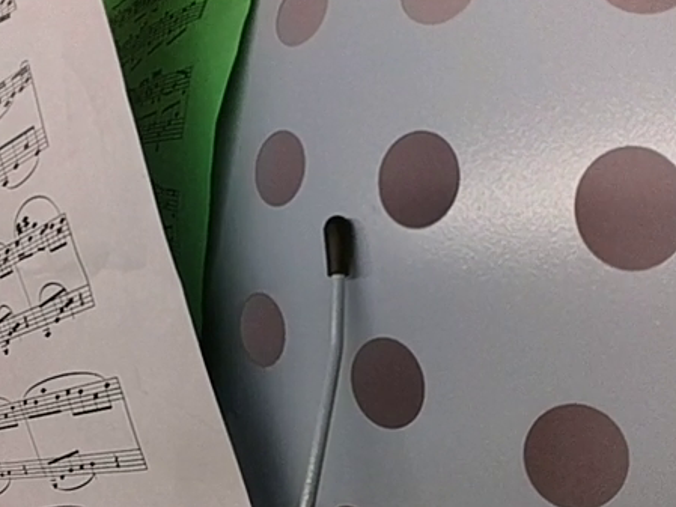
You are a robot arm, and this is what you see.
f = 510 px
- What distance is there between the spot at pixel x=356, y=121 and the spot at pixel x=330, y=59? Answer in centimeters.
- approx. 1.9 cm
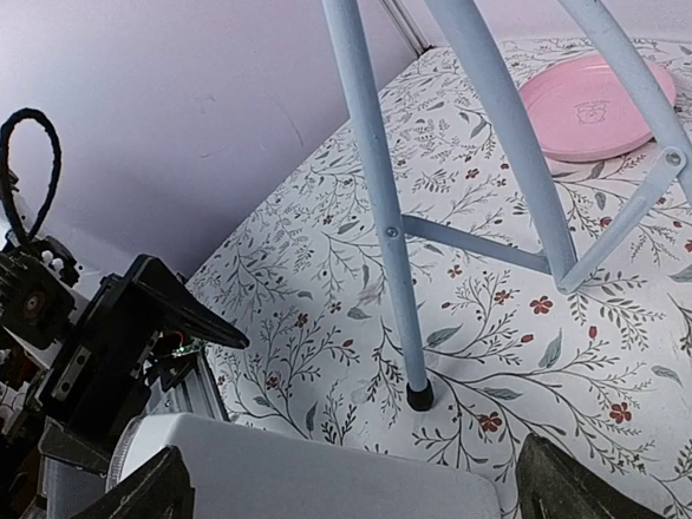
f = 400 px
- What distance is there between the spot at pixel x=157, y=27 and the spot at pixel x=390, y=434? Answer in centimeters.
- approx. 73.8 cm
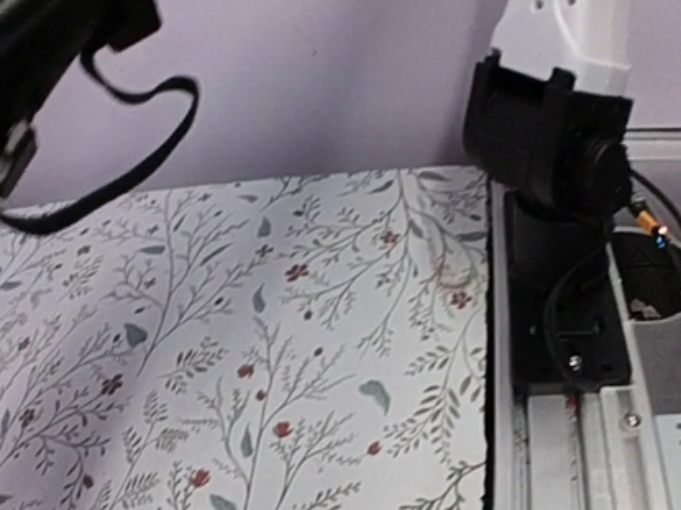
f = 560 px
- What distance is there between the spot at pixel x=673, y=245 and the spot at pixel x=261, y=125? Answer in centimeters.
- approx. 41.2 cm
